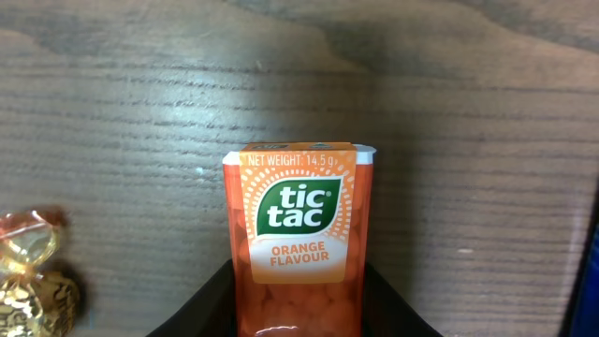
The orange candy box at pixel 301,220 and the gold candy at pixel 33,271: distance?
0.082 m
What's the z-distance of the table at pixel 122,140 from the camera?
0.088 m
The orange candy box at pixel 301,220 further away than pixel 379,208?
no
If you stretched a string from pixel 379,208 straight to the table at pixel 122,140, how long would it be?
0.079 m
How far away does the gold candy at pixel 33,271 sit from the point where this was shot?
0.089 m
